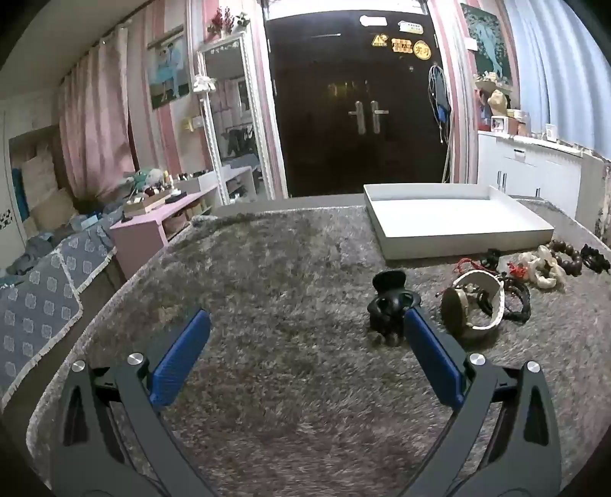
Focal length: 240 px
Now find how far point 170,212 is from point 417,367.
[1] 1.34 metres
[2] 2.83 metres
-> 1
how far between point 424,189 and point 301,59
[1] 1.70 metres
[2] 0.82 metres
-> 1
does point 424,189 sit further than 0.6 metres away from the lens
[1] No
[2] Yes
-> 1
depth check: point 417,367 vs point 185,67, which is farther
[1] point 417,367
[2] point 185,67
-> 2
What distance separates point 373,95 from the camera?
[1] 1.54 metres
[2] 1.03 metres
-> 1
